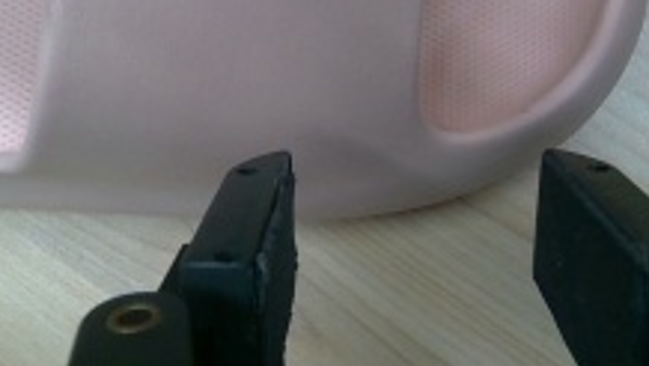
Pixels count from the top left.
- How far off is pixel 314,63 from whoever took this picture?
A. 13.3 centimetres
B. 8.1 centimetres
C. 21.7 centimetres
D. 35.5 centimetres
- A.
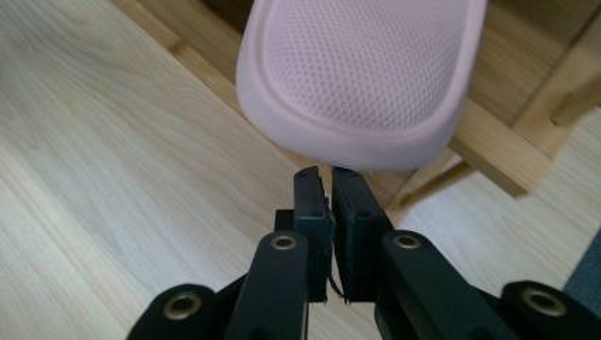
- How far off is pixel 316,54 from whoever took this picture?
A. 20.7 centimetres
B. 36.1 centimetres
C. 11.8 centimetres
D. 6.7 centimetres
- C.
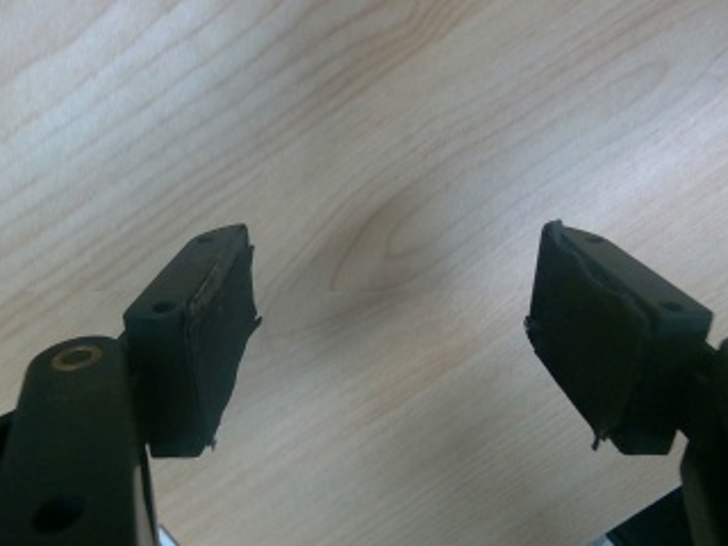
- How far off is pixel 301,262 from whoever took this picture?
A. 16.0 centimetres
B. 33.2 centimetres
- A.
